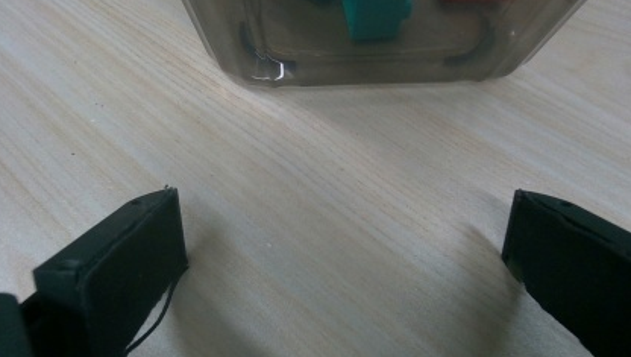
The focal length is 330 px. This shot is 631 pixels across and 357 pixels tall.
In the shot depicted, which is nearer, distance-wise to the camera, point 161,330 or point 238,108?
point 161,330

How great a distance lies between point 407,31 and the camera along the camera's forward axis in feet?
0.456

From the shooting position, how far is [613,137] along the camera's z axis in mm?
117

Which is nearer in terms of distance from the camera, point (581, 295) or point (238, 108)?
point (581, 295)

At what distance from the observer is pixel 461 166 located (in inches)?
4.41

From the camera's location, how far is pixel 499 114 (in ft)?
0.398

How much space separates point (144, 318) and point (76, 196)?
6.1cm

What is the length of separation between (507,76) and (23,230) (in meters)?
0.179

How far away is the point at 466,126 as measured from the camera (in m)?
0.119

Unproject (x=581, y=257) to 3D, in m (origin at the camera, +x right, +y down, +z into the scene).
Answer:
(0.050, 0.015, 0.061)

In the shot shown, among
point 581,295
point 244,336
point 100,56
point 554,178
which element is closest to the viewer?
point 581,295

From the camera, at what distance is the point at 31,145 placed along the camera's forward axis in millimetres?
116

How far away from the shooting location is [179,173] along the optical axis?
111mm

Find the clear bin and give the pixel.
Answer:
[372, 56]

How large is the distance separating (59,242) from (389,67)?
12.9 centimetres

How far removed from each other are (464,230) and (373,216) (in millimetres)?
28

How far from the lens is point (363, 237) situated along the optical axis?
0.101m

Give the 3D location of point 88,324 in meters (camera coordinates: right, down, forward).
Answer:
(-0.038, 0.024, 0.055)
